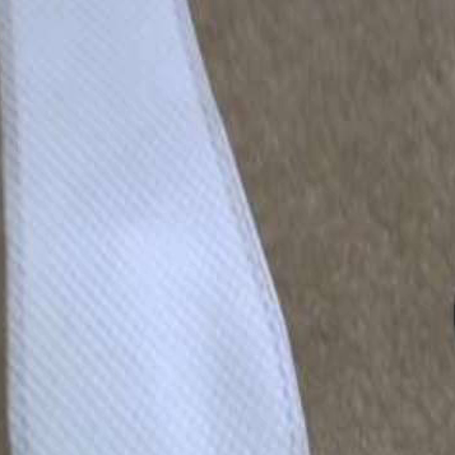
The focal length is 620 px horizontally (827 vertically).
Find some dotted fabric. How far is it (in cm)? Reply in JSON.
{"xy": [162, 446], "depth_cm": 24.6}
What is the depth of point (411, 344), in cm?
26.5
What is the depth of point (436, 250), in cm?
27.6
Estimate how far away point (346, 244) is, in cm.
27.5
